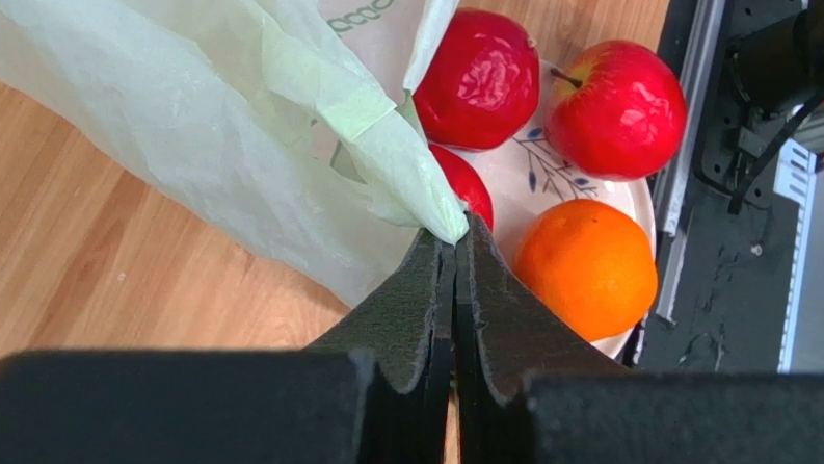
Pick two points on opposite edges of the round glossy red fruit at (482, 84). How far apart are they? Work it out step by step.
Real span ≈ 7.1 cm
Opposite edges: (452, 146), (514, 22)
Span in pixels = √((514 − 452)² + (146 − 22)²) = 139 px
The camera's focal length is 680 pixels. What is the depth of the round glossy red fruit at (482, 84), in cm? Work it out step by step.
Depth = focal length × real span ÷ span in pixels = 680 × 7.1 ÷ 139 = 34.7 cm
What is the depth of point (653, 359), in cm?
42.8
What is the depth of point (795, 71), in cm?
46.0
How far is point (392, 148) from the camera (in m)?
0.136
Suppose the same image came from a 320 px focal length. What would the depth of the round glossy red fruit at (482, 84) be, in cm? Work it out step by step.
Depth = focal length × real span ÷ span in pixels = 320 × 7.1 ÷ 139 = 16.3 cm
